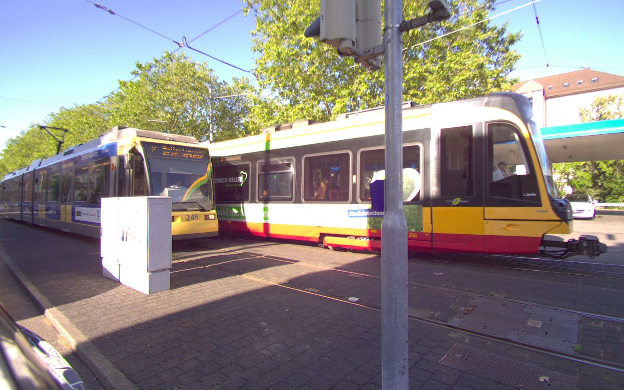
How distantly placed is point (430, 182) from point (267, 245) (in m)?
5.03

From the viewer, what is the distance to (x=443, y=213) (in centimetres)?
644

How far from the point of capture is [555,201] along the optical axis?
18.1 ft

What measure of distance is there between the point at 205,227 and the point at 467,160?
6834 mm

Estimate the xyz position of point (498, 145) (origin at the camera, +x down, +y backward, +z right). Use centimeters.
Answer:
(-115, -790, 467)

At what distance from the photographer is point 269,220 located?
369 inches

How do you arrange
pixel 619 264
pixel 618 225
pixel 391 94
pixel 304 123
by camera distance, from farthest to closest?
pixel 304 123
pixel 619 264
pixel 618 225
pixel 391 94

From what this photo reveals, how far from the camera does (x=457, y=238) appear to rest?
6.30 m

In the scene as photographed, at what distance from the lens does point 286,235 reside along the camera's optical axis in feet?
29.6

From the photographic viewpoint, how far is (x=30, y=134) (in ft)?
194

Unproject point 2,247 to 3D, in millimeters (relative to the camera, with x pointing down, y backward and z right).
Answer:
(1645, -10273, -9655)

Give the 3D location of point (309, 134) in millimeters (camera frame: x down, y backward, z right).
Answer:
(-1534, -8646, 53)

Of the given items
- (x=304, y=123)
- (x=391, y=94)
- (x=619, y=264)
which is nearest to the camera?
(x=391, y=94)

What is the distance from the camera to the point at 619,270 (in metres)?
5.91

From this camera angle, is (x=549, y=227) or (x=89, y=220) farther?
(x=89, y=220)

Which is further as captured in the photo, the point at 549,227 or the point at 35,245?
the point at 35,245

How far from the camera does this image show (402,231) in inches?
274

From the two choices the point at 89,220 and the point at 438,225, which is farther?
the point at 89,220

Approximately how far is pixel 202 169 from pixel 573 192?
876cm

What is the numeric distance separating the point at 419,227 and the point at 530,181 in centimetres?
208

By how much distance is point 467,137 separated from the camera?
6230 mm

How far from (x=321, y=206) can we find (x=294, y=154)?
1698 mm

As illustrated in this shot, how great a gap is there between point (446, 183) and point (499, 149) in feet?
8.35
